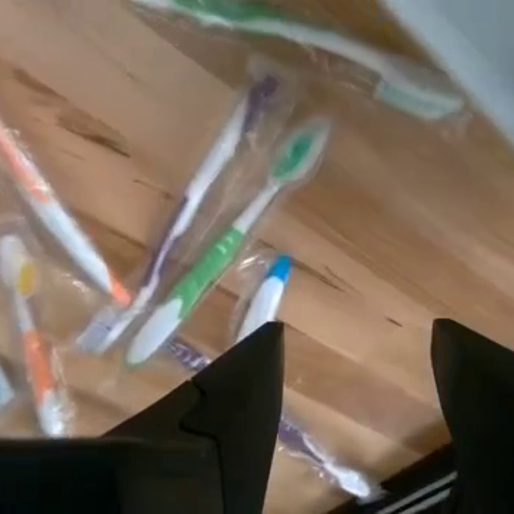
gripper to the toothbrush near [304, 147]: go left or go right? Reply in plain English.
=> Left, judging by the image.
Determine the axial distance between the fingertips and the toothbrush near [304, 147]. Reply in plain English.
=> Approx. 0.097 metres.
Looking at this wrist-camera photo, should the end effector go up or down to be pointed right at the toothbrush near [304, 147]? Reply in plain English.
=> It's up.
